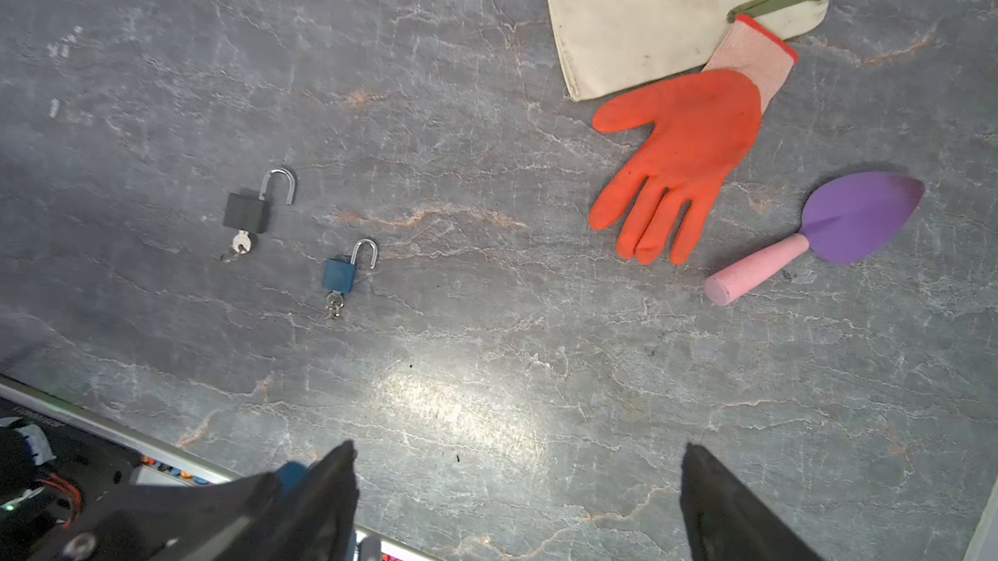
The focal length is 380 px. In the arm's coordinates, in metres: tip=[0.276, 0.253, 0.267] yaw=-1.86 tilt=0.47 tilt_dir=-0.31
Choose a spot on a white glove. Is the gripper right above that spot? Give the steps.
White glove: pixel (632, 11)
Spot straight below the gripper: (510, 310)
Offset right in the image ≈ 0.110 m
Offset up in the image ≈ 0.252 m
Image right, in the arm's axes = (cos(yaw), sin(yaw)) = (cos(-1.86), sin(-1.86)) = (-0.285, -0.958)
Image up, in the arm's axes = (-sin(yaw), cos(yaw)) = (0.958, -0.285)
Move = offset right · image right + offset up · image up = 0.110 · (-0.285, -0.958) + 0.252 · (0.958, -0.285) = (0.210, -0.177) m
Target = tip + move = (0.276, 0.253) + (0.210, -0.177) = (0.486, 0.076) m
Distance to move = √(0.210² + (-0.177)²) = 0.275 m
Lined up (within 0.02 m)? 0.275 ≥ 0.02, so no
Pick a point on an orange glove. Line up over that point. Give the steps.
Orange glove: pixel (683, 158)
Spot straight below the gripper: (510, 310)
Offset right in the image ≈ 0.149 m
Offset up in the image ≈ 0.126 m
Image right, in the arm's axes = (cos(yaw), sin(yaw)) = (cos(-1.86), sin(-1.86)) = (-0.285, -0.958)
Image up, in the arm's axes = (-sin(yaw), cos(yaw)) = (0.958, -0.285)
Move = offset right · image right + offset up · image up = 0.149 · (-0.285, -0.958) + 0.126 · (0.958, -0.285) = (0.078, -0.179) m
Target = tip + move = (0.276, 0.253) + (0.078, -0.179) = (0.354, 0.074) m
Distance to move = √(0.078² + (-0.179)²) = 0.195 m
Lined up to begin with (within 0.02 m)? 0.195 ≥ 0.02, so no
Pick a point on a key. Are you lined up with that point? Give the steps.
Key: pixel (241, 244)
Spot straight below the gripper: (510, 310)
Offset right in the image ≈ -0.243 m
Offset up in the image ≈ 0.058 m
Image right, in the arm's axes = (cos(yaw), sin(yaw)) = (cos(-1.86), sin(-1.86)) = (-0.285, -0.958)
Image up, in the arm's axes = (-sin(yaw), cos(yaw)) = (0.958, -0.285)
Move = offset right · image right + offset up · image up = -0.243 · (-0.285, -0.958) + 0.058 · (0.958, -0.285) = (0.125, 0.216) m
Target = tip + move = (0.276, 0.253) + (0.125, 0.216) = (0.401, 0.469) m
Distance to move = √(0.125² + 0.216²) = 0.250 m
Lined up (within 0.02 m)? 0.250 ≥ 0.02, so no
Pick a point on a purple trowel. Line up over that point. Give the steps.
Purple trowel: pixel (851, 218)
Spot straight below the gripper: (510, 310)
Offset right in the image ≈ 0.308 m
Offset up in the image ≈ 0.078 m
Image right, in the arm's axes = (cos(yaw), sin(yaw)) = (cos(-1.86), sin(-1.86)) = (-0.285, -0.958)
Image up, in the arm's axes = (-sin(yaw), cos(yaw)) = (0.958, -0.285)
Move = offset right · image right + offset up · image up = 0.308 · (-0.285, -0.958) + 0.078 · (0.958, -0.285) = (-0.013, -0.317) m
Target = tip + move = (0.276, 0.253) + (-0.013, -0.317) = (0.263, -0.064) m
Distance to move = √((-0.013)² + (-0.317)²) = 0.317 m
Lined up to begin with (within 0.02 m)? 0.317 ≥ 0.02, so no
